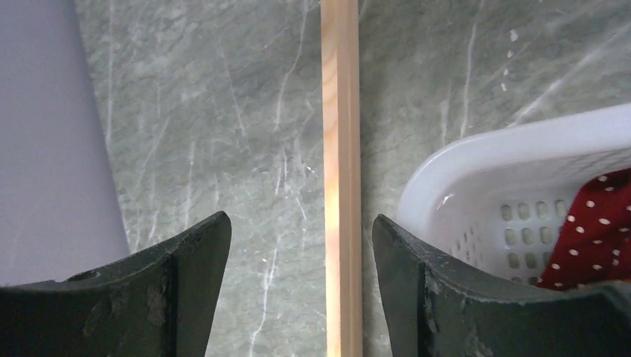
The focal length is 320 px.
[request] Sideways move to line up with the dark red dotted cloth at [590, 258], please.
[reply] Right 16.7 cm
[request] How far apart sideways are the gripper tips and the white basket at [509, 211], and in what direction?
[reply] Right 13.1 cm
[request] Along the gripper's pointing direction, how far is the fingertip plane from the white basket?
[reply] 3.5 cm
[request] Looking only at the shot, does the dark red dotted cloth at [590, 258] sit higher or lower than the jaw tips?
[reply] Lower
